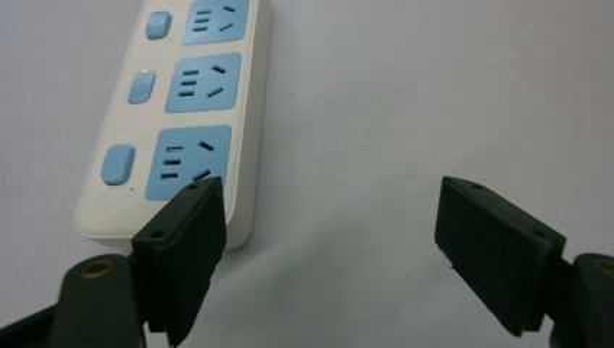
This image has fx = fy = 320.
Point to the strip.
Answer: (180, 115)
